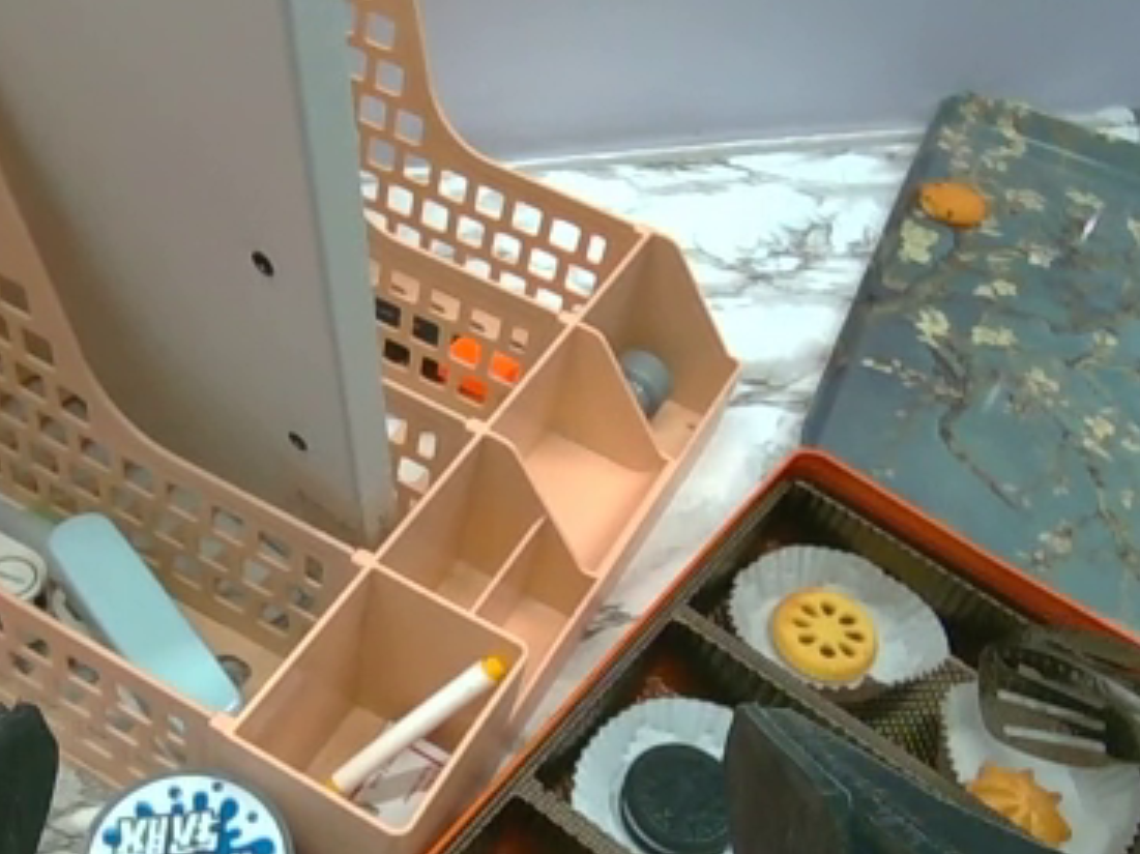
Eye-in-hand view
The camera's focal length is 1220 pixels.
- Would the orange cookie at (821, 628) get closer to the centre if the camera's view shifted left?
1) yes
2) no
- 2
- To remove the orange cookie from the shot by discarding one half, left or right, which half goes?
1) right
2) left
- 1
